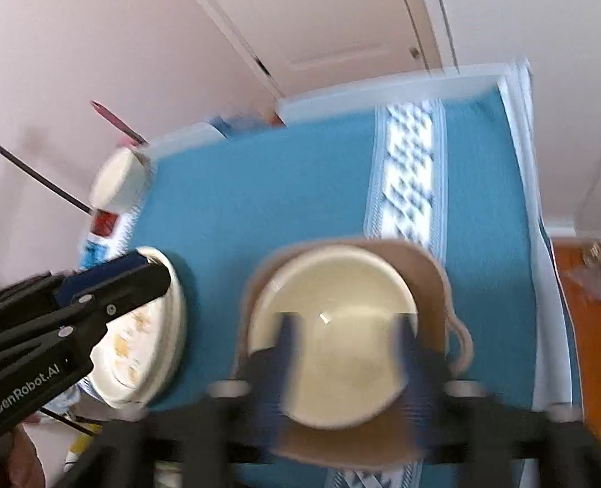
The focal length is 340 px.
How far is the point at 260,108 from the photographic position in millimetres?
1684

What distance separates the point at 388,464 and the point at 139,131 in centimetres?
128.3

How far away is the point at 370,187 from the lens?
32.9 cm

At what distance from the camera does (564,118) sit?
0.456 m

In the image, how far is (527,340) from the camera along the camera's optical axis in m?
0.204

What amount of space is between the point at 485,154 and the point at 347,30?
1.291 metres

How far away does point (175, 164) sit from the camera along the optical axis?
533mm

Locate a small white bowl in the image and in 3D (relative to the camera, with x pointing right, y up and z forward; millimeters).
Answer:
[121,186], at (-306, 93, 517)

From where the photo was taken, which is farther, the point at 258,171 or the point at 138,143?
the point at 138,143

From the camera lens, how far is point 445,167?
0.295 m

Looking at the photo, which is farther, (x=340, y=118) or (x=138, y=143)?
(x=138, y=143)

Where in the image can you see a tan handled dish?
[427,270]

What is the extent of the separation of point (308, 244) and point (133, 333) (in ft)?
0.848

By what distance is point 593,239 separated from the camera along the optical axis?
735 millimetres

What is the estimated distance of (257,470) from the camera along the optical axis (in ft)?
0.874

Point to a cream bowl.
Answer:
(338, 331)

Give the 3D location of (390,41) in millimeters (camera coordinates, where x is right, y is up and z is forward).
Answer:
(365, 870, 1244)

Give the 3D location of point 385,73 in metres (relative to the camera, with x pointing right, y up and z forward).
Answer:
(0.382, 0.800, 1.422)

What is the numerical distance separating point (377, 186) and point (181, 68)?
1.290 m

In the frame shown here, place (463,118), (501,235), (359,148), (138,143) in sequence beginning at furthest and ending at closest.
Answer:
(138,143), (359,148), (463,118), (501,235)
